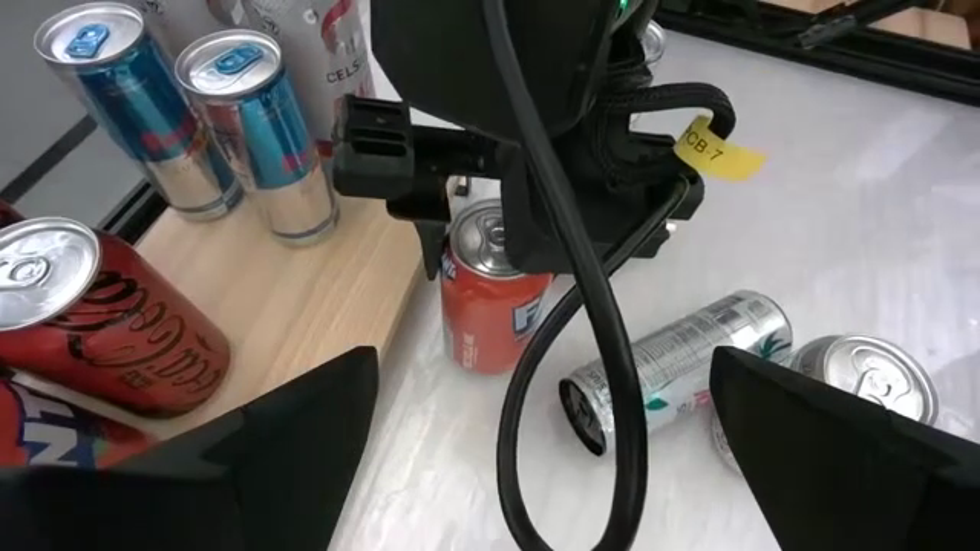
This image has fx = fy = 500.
If this photo is mirrored horizontally, which side of the red can at (103, 329) will the silver cola can at (743, 322) be on, left or right?
Answer: left
If you set aside whichever of the silver cola can at (743, 322) and the red can at (103, 329) is farther from the camera, is the red can at (103, 329) what remains?
Answer: yes
Is a leftward move in the image the correct choice for getting from the red can at (103, 329) to the silver cola can at (743, 322)?
Answer: no
If two balls were rolled at equal speed straight from the camera, one to the silver cola can at (743, 322) and one to the red can at (103, 329), which object would be hit later, the silver cola can at (743, 322) or the red can at (103, 329)?
Answer: the silver cola can
